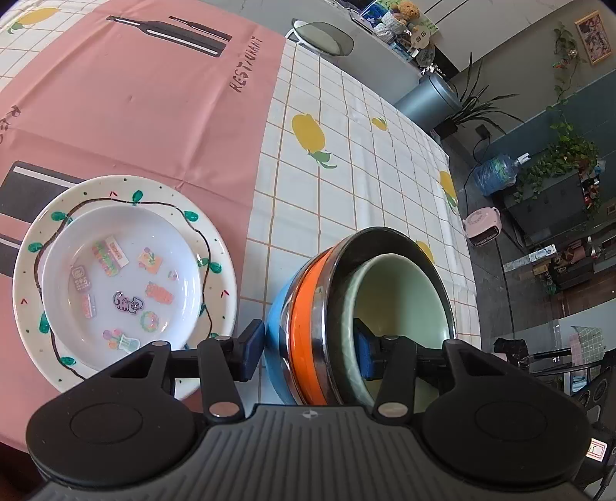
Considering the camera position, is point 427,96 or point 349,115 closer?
point 349,115

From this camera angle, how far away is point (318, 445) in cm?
4.8

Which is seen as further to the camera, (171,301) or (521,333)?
(521,333)

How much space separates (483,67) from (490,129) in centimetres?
60.2

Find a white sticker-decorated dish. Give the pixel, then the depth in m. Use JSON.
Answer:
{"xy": [119, 281], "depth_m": 0.137}

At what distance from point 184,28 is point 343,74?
28.6 cm

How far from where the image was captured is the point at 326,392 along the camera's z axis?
110 millimetres

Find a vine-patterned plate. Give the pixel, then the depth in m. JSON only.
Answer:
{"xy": [220, 262], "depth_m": 0.177}

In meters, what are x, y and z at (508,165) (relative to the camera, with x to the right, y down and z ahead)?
(1.618, -0.742, 1.831)

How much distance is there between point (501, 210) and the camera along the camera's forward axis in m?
2.204

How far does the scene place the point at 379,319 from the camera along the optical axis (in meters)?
0.197

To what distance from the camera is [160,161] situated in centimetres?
19.2

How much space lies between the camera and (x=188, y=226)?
17.4cm

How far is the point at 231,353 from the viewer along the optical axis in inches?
3.89

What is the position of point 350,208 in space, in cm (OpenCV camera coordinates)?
(4.5, -5.2, 30.2)

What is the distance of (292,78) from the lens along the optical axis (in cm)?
33.3

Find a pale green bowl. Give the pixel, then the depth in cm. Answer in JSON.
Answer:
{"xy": [400, 293], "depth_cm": 18.9}

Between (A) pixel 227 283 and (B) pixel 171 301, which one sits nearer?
(B) pixel 171 301

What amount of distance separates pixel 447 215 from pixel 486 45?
165.0 cm

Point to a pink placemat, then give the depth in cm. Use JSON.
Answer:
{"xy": [146, 96], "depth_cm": 20.0}

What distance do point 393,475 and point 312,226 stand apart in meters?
0.231
